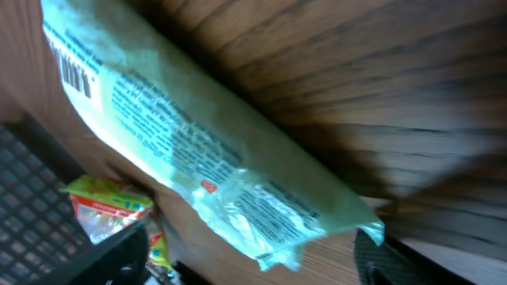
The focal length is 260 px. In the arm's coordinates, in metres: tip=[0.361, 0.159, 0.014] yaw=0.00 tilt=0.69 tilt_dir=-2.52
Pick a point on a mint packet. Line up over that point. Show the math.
Mint packet: pixel (182, 142)
Going straight down, the gripper lands at: (285, 186)
Error right in the image: about -0.021 m
Error up in the image: about 0.039 m
Image right, in the arm's axes = (cos(yaw), sin(yaw)) = (cos(0.00), sin(0.00)) = (1.000, 0.000)
Image up, in the arm's axes = (-sin(yaw), cos(yaw)) = (0.000, 1.000)
Move = error right * image right + error up * image up = -0.021 * (1.000, 0.000) + 0.039 * (0.000, 1.000) = (-0.021, 0.039) m
New position = tip + move = (0.361, 0.159) + (-0.021, 0.039) = (0.340, 0.198) m
Length of the move = sqrt((-0.021)^2 + 0.039^2) = 0.044 m
Lined up to begin with (within 0.02 m)? 0.044 >= 0.02, so no
